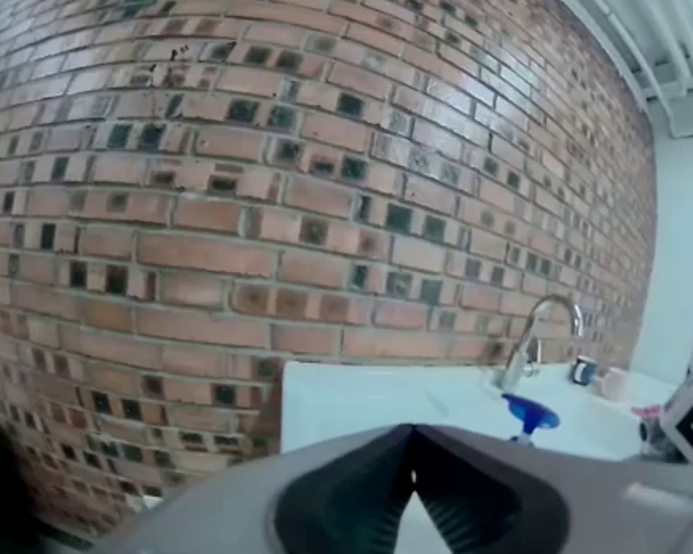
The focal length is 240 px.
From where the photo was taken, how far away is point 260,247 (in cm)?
39.7

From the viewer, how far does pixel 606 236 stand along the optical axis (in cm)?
57.6

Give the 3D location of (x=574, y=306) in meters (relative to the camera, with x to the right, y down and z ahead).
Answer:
(0.431, 0.046, 0.327)

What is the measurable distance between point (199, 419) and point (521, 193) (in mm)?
858

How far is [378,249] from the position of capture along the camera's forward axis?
43.1cm

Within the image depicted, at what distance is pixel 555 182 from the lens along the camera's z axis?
501 millimetres

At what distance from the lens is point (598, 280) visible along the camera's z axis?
0.58m

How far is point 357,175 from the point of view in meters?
0.41

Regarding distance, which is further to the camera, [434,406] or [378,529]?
[434,406]

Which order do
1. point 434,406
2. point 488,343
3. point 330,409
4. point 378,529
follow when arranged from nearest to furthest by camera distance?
point 378,529 < point 330,409 < point 434,406 < point 488,343

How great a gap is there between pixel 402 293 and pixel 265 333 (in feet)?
0.84

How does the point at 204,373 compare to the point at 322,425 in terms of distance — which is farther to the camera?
the point at 204,373

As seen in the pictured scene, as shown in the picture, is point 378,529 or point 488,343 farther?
point 488,343

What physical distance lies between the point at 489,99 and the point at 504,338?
0.60 metres

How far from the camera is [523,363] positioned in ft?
1.41

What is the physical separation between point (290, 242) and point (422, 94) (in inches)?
15.54

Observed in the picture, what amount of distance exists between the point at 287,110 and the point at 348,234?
0.792 feet

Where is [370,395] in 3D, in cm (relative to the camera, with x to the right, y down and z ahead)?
(3.7, 21.5, 40.2)

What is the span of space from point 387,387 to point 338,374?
0.323 feet

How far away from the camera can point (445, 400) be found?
401mm

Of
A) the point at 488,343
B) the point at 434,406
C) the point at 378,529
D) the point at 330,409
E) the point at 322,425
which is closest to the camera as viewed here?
the point at 378,529

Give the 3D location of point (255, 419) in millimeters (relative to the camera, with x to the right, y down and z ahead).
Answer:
(-184, 264, 413)

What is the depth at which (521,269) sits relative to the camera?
499 millimetres
